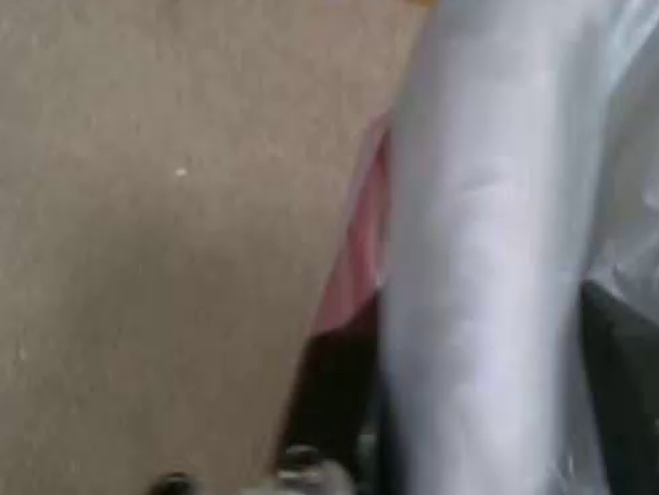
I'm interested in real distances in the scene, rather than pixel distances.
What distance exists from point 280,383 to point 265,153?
108 millimetres

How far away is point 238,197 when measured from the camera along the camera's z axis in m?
0.393

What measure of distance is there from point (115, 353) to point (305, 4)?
0.685ft

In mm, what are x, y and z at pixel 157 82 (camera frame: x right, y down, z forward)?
(-97, -71, 405)

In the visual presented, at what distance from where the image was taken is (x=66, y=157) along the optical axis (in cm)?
37.9

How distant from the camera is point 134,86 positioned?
0.402 meters

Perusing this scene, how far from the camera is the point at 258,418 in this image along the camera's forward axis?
1.160 ft

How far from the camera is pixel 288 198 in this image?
40.0 cm

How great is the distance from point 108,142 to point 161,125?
0.029 meters

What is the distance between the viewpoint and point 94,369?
13.60 inches

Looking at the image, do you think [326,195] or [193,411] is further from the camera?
[326,195]

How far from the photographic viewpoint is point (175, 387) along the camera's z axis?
350 millimetres

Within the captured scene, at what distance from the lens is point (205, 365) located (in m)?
0.357

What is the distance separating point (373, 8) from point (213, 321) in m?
0.201

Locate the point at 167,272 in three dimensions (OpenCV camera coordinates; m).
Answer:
(-0.085, 0.011, 0.369)

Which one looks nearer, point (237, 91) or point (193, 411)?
point (193, 411)

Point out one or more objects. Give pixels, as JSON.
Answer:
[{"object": "garbage bag", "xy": [485, 185]}]
